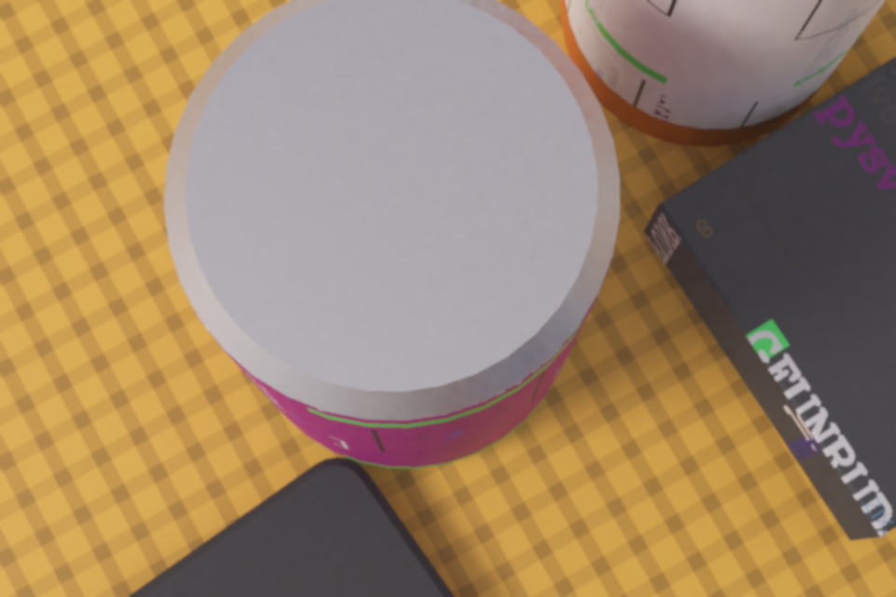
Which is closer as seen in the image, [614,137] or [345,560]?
[345,560]

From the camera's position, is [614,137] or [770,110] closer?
[770,110]

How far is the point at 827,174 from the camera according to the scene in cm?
34.5

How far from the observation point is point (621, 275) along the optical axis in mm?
369

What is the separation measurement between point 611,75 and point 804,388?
0.260 feet

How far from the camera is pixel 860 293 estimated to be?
0.34m

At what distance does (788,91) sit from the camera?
1.118ft

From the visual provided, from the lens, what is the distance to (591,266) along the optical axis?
0.26 metres

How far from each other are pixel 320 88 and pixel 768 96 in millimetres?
116

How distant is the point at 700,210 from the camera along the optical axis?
343 millimetres

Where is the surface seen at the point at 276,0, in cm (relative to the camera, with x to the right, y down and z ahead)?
(-4.0, -7.0, 38.1)

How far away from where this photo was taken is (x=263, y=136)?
26.1 centimetres

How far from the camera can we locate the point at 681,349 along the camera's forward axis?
1.202ft

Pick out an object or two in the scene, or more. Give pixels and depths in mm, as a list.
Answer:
- can [394,219]: 259 mm

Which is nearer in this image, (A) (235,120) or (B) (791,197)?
(A) (235,120)

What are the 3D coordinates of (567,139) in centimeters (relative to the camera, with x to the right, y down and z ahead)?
(1.9, -2.6, 26.1)

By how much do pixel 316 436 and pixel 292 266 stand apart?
0.08 metres

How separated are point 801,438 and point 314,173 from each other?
0.14 meters
